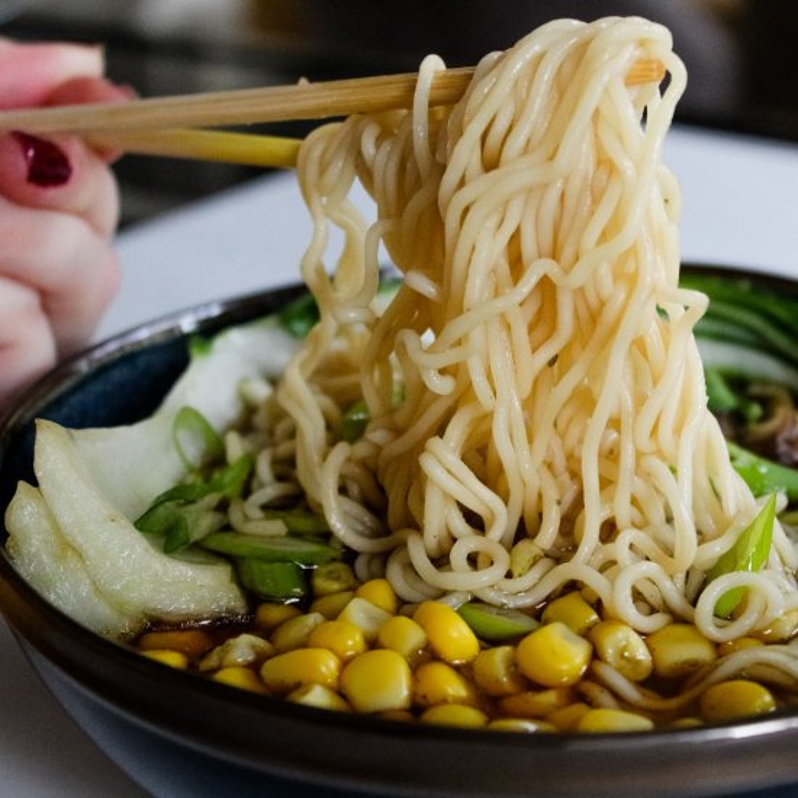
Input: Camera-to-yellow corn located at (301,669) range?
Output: 12.3 inches
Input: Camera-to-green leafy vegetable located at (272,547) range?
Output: 13.8 inches
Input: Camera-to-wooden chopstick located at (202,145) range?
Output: 14.5 inches
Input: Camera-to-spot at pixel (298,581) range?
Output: 13.6 inches
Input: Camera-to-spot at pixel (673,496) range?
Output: 13.1 inches
